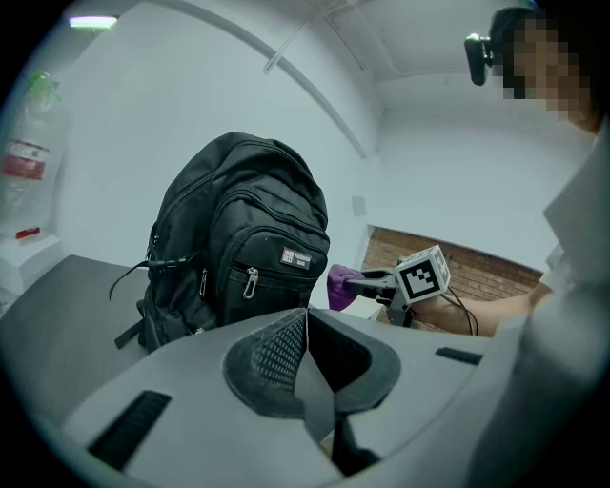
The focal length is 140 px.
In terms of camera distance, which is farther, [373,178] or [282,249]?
[373,178]

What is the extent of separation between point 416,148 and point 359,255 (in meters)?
1.385

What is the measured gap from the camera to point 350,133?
1.133 m

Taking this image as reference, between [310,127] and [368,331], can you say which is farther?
[310,127]

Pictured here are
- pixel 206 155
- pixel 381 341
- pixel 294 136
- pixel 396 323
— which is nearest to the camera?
pixel 381 341

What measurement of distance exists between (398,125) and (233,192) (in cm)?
219.9

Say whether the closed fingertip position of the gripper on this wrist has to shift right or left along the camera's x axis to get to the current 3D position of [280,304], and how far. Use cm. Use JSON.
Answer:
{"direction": "left", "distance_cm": 4.6}

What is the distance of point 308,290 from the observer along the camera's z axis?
255 mm

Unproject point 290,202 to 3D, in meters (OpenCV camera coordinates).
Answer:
(-0.027, -0.071, 0.275)

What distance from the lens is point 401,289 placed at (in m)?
0.201

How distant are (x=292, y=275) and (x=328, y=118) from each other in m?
1.295

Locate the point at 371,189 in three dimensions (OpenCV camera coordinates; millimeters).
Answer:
(744, -555, 1470)

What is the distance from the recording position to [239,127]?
1.959ft

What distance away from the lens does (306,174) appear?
0.936ft

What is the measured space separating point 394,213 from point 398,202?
12.1 cm

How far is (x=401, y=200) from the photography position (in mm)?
1263

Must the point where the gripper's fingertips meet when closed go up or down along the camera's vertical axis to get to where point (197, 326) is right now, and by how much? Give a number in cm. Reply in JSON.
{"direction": "down", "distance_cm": 8.1}

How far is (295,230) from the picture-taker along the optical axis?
27.0 cm

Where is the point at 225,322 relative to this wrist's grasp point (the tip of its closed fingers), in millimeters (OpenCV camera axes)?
(-120, 65, 62)

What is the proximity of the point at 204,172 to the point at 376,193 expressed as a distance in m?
1.625

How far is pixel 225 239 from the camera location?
164 mm

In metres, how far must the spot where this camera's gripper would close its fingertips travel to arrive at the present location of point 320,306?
0.732

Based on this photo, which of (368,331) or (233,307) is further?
(233,307)

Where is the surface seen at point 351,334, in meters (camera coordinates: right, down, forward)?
(0.025, 0.052, 0.068)

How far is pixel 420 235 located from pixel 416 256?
1.298 metres

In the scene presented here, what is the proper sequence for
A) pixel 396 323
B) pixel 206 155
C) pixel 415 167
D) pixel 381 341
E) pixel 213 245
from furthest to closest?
1. pixel 415 167
2. pixel 396 323
3. pixel 206 155
4. pixel 213 245
5. pixel 381 341

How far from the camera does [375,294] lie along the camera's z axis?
251mm
